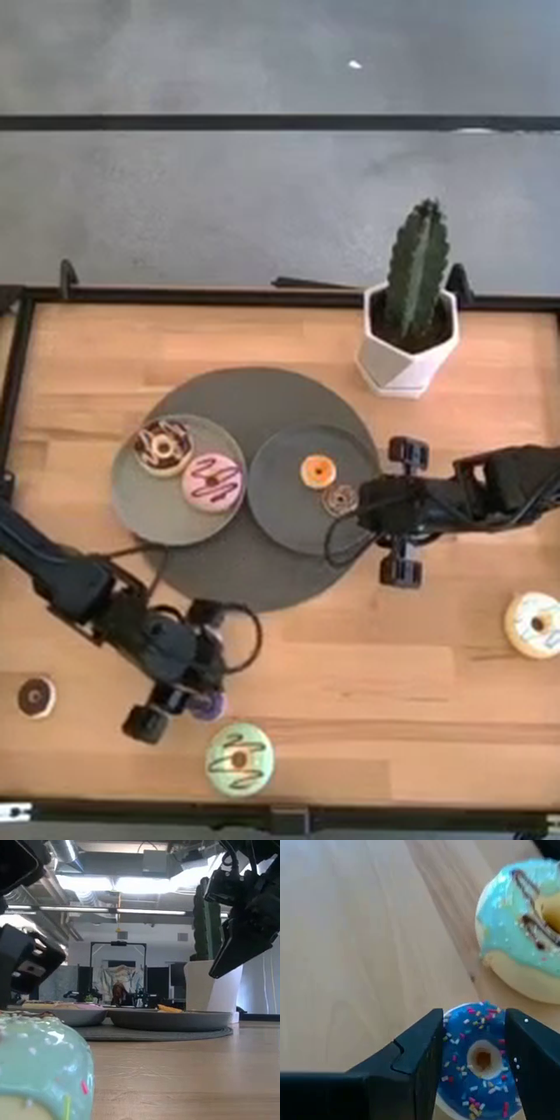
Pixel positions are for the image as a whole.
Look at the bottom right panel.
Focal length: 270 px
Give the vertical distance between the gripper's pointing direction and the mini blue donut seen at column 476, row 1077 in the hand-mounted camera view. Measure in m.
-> Down: 0.017 meters
